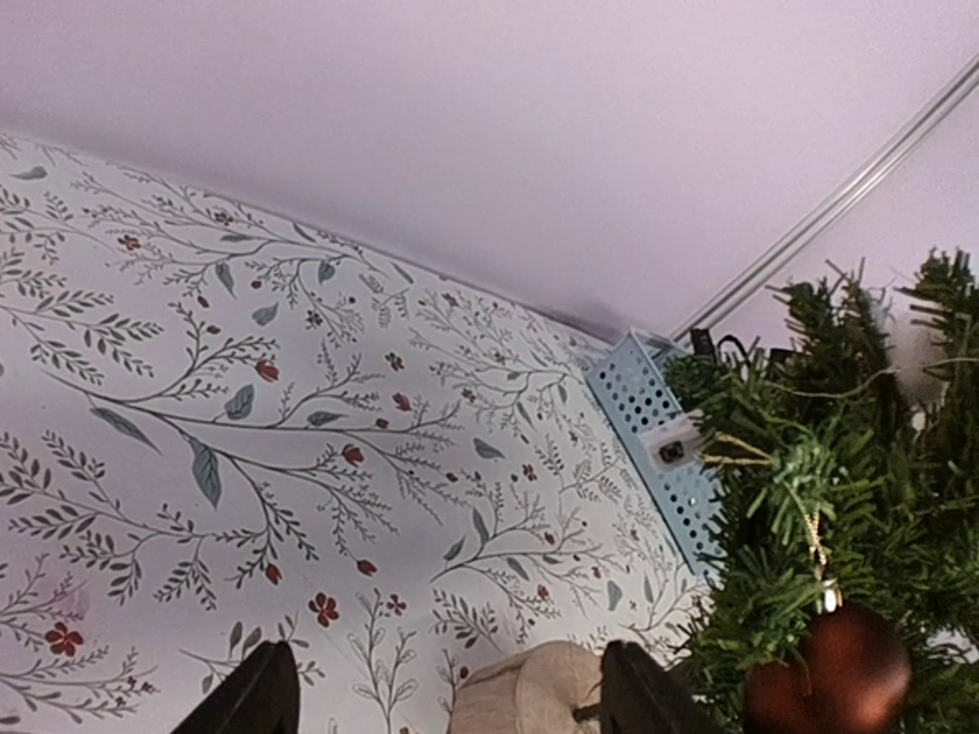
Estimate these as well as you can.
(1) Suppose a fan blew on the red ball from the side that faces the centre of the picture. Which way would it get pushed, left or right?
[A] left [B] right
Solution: B
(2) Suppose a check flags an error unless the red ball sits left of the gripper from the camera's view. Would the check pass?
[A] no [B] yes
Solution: A
